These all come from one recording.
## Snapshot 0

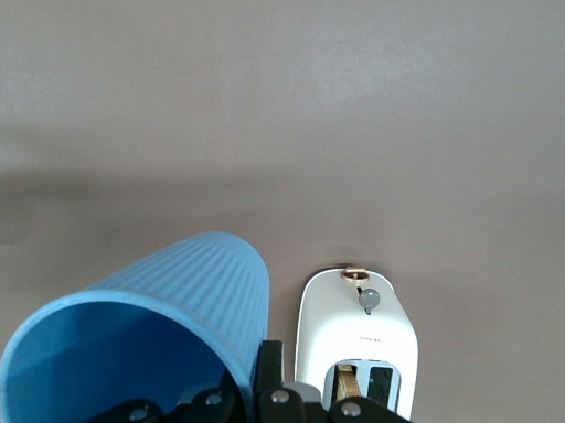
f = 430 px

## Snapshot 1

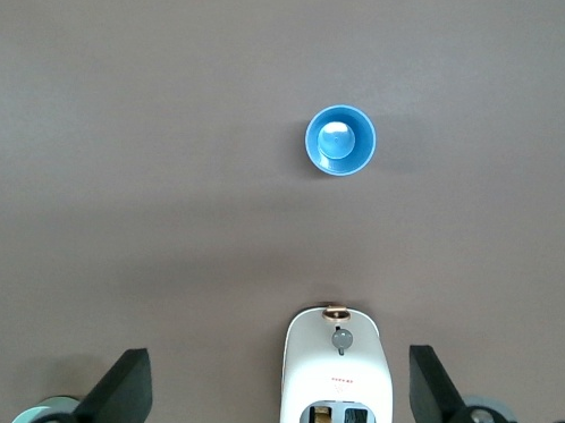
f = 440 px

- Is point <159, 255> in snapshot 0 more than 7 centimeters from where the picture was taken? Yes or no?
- Yes
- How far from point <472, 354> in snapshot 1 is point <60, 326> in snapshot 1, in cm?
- 63.5 centimeters or so.
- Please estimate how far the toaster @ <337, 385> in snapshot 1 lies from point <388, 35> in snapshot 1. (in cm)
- I get 45.8 centimeters.
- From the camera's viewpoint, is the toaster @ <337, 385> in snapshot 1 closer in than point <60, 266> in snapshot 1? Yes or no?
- Yes
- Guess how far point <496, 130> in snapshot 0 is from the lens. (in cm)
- The camera is 58.3 centimeters from point <496, 130> in snapshot 0.
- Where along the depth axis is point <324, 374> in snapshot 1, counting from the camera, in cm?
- Its depth is about 50.7 centimeters.
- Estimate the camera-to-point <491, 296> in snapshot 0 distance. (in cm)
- Approximately 64.1 centimeters.
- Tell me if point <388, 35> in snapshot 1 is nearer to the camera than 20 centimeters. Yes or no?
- No
